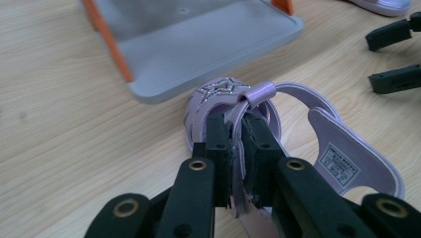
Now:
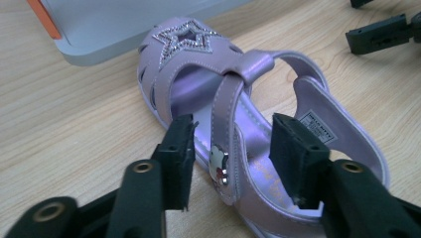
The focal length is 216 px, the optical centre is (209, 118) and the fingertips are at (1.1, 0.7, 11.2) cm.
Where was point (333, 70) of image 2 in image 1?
[359, 108]
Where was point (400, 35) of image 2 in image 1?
[416, 81]
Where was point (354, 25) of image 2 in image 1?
[374, 66]
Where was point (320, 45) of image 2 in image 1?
[346, 85]
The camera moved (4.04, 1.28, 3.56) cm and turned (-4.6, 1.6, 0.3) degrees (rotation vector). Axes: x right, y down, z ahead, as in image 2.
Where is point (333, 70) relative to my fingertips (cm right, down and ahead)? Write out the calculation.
In image 1: (359, 108)
Lens distortion: small
With the camera's turn undone = (359, 108) rotated by (4.6, -1.6, -0.3) degrees = (351, 90)
Disparity in y = 90 - 70 = 20 px
Pixels from centre = 90 - 118 = -28 px
Depth = (focal length * move down - pixels from centre * move ahead) / disparity = (216 * 1.28 - (-28) * 3.56) / 20 = (276.48 - (-99.68)) / 20 = 376.16 / 20 = 18.8 cm
Right of the camera = (x - centre x) * depth / focal length = (333 - 209) * 18.8 / 216 = 10.8 cm
Down from the camera = (y - centre y) * depth / focal length = (70 - 118) * 18.8 / 216 = -4.2 cm
From the fingertips = (right, down, depth) - fingertips = (10.8, -4.2, 18.8) - (1.1, 0.7, 11.2) = (9.7, -4.9, 7.6) cm
Between the fingers? no
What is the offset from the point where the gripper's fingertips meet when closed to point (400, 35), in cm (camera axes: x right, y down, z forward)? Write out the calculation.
In image 1: (416, 81)
Lens distortion: small
With the camera's turn undone = (416, 81) rotated by (4.6, -1.6, -0.3) degrees = (408, 63)
Disparity in y = 63 - 35 = 28 px
Pixels from centre = 63 - 118 = -55 px
Depth = (focal length * move down - pixels from centre * move ahead) / disparity = (216 * 1.28 - (-55) * 3.56) / 28 = (276.48 - (-195.8)) / 28 = 472.28 / 28 = 16.9 cm
Right of the camera: about 15.1 cm
Down from the camera: about -6.6 cm
From the fingertips = (right, down, depth) - fingertips = (15.1, -6.6, 16.9) - (1.1, 0.7, 11.2) = (14.0, -7.3, 5.7) cm
Between the fingers? no
